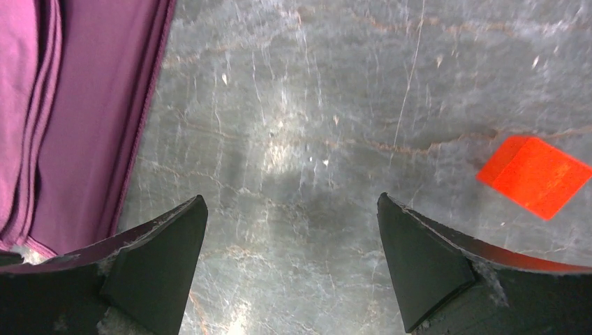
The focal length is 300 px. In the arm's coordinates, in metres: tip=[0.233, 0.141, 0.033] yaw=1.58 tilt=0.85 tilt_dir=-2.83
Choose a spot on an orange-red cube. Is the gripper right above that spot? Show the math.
Orange-red cube: at (531, 171)
Where the gripper would land: (306, 193)
Error right in the image ≈ 0.100 m
Error up in the image ≈ 0.018 m
Image right, in the arm's axes = (cos(yaw), sin(yaw)) = (cos(1.58), sin(1.58)) = (-0.009, 1.000)
Image up, in the arm's axes = (-sin(yaw), cos(yaw)) = (-1.000, -0.009)
Move = error right × image right + error up × image up = 0.100 × (-0.009, 1.000) + 0.018 × (-1.000, -0.009) = (-0.019, 0.100) m
Target = tip + move = (0.233, 0.141) + (-0.019, 0.100) = (0.214, 0.241) m
Distance to move = √((-0.019)² + 0.100²) = 0.102 m
Lined up (within 0.02 m)? 0.102 ≥ 0.02, so no
